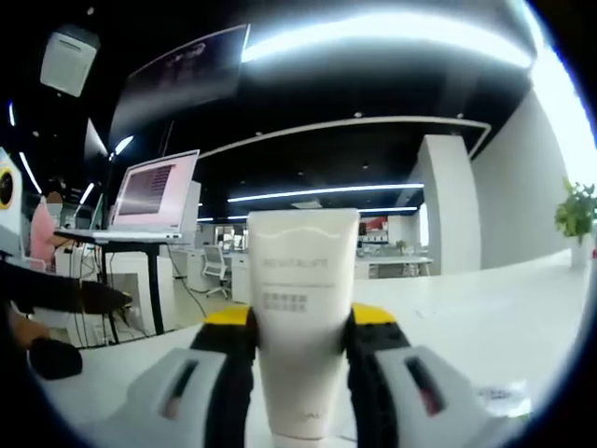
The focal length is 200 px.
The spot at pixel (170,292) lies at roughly 5.0 ft from the camera.
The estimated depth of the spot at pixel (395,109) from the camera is 6.9 ft.
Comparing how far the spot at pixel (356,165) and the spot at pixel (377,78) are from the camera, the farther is the spot at pixel (356,165).
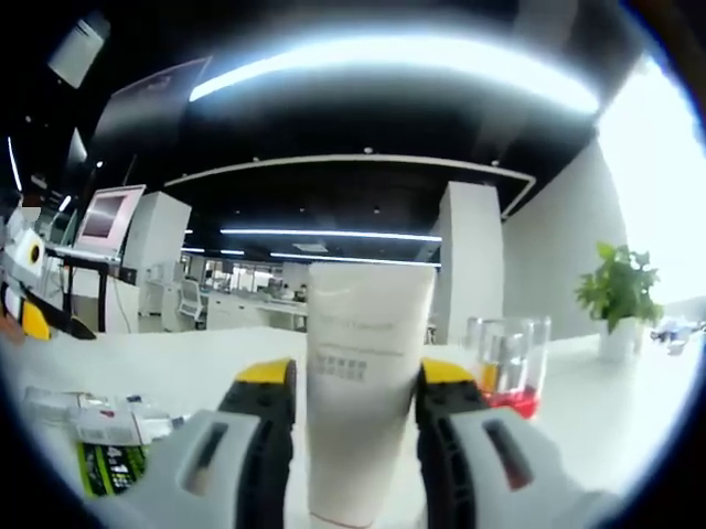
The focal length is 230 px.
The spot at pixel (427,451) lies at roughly 0.2 ft from the camera.
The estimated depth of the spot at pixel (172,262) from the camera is 10.1 ft.
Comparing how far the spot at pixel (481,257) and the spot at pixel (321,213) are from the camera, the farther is the spot at pixel (321,213).
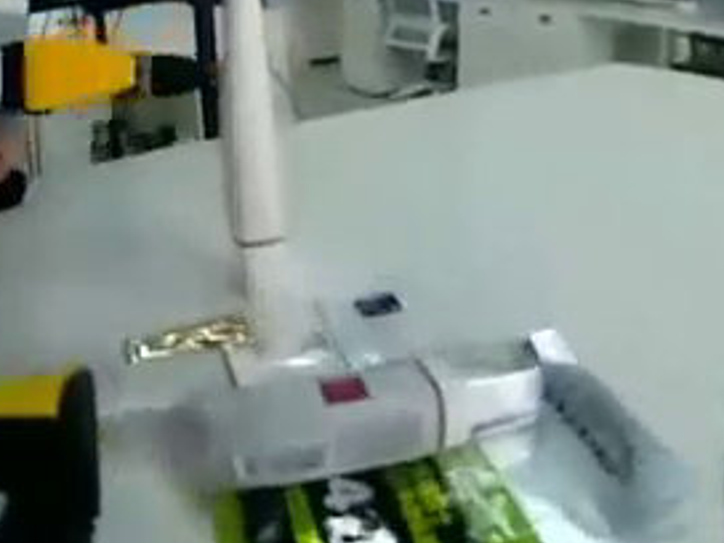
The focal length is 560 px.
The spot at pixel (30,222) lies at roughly 1.2 ft from the camera.
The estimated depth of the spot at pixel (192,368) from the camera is 0.7 ft.
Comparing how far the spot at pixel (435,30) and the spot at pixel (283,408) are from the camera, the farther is the spot at pixel (435,30).
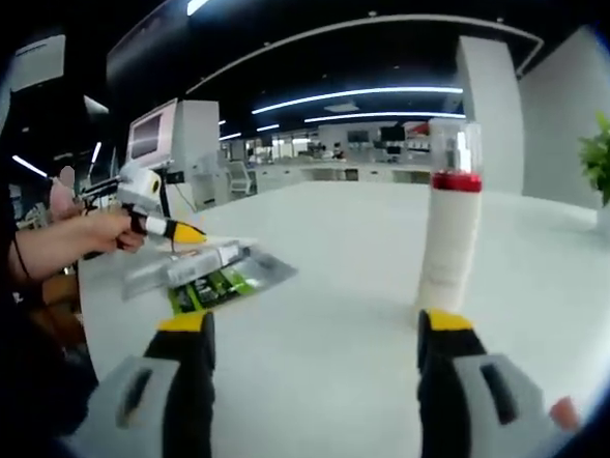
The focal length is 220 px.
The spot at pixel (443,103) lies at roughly 11.2 ft from the camera.
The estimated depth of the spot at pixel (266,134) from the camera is 15.9 ft.
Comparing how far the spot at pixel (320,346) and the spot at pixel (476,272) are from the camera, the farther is the spot at pixel (476,272).
